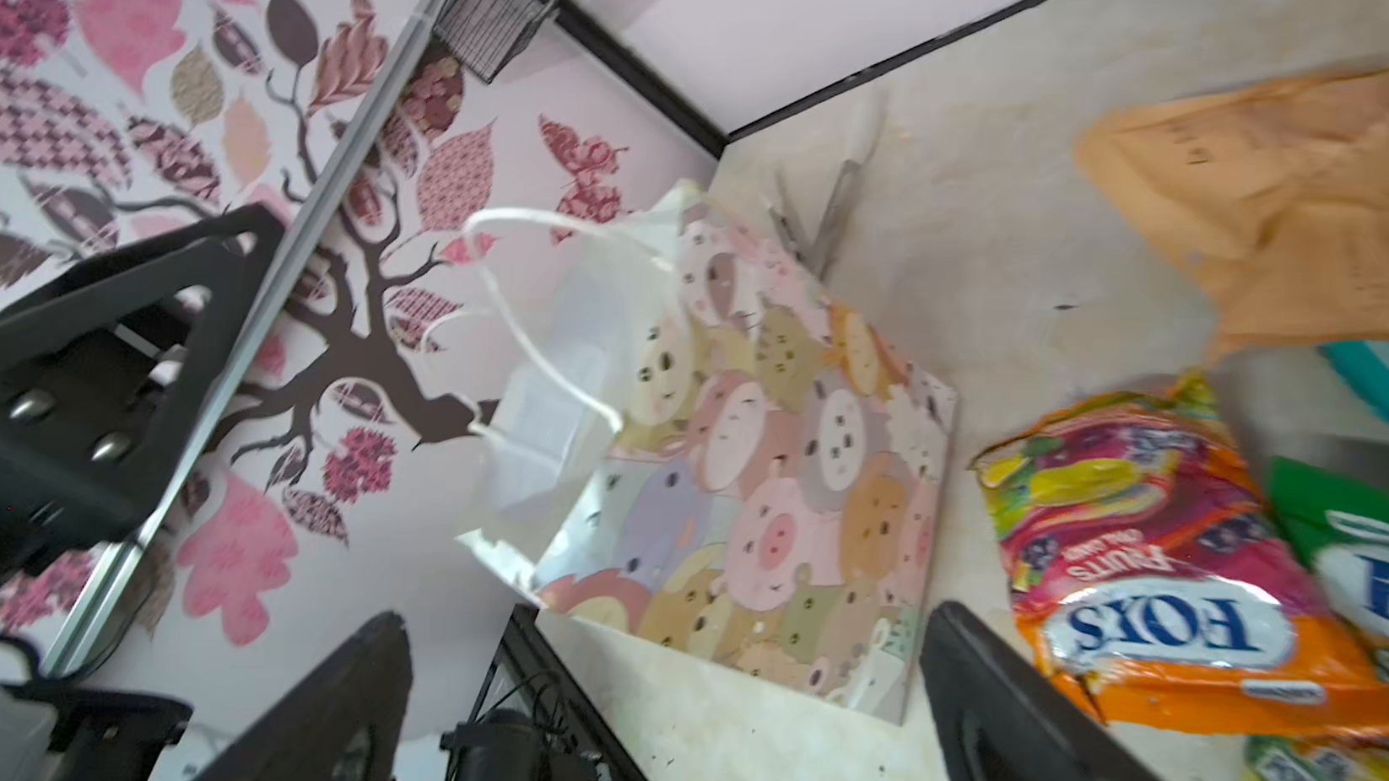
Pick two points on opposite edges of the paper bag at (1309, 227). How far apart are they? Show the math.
Actual span: about 12.1 cm
Endpoints: (1282, 80), (1331, 341)
Span in pixels = sqrt((1331 - 1282)^2 + (341 - 80)^2) = 266 px
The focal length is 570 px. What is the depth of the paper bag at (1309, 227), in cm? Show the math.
Depth = focal length * actual span / span in pixels = 570 * 12.1 / 266 = 25.9 cm
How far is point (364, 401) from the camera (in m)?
0.702
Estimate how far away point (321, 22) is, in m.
0.681
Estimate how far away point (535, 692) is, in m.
0.649
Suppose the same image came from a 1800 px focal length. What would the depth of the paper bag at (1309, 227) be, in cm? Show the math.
Depth = focal length * actual span / span in pixels = 1800 * 12.1 / 266 = 81.9 cm
